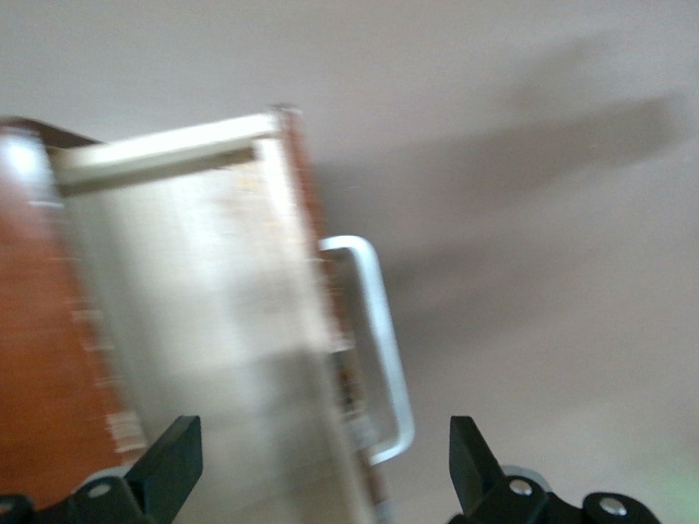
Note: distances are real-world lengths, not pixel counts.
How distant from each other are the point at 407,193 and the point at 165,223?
0.786 ft

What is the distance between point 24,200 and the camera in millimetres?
184

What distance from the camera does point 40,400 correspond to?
19.7 centimetres

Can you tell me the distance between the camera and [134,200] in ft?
0.889

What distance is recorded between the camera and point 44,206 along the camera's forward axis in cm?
18.6

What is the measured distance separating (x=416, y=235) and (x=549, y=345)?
0.211 m

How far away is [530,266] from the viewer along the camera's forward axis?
18.50 inches

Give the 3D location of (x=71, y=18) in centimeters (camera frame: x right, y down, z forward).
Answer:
(-23.5, -20.8, 35.1)

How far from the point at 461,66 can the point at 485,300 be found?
0.245 metres

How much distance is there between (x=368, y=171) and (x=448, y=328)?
189mm

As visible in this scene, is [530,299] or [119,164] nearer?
[119,164]

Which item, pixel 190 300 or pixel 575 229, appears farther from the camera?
pixel 575 229

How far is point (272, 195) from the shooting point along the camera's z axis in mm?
290

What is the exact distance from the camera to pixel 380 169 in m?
0.421

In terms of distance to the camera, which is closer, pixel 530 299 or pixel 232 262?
pixel 232 262

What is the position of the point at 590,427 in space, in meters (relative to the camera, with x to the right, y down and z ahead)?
(0.294, 0.199, 0.520)

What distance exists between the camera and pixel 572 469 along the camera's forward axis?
52.5 centimetres
